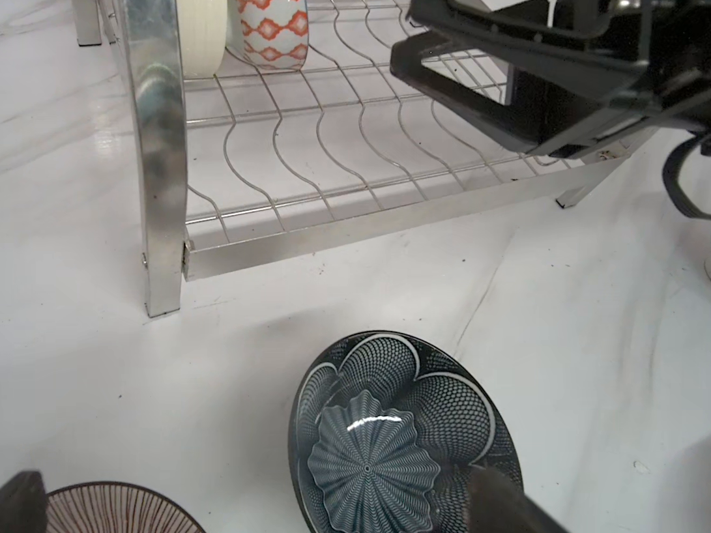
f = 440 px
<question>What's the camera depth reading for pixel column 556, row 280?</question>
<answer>Approximately 40.7 centimeters</answer>
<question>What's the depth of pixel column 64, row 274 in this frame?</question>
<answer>Approximately 24.8 centimeters</answer>
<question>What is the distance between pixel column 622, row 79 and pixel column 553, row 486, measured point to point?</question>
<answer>Approximately 23.5 centimeters</answer>
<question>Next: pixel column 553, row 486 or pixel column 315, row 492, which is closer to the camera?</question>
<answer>Pixel column 315, row 492</answer>
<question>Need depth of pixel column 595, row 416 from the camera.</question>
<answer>Approximately 35.0 centimeters</answer>
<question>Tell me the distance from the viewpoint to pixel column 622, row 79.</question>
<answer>Approximately 17.0 centimeters</answer>
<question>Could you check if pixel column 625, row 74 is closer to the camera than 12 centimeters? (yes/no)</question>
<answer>No</answer>
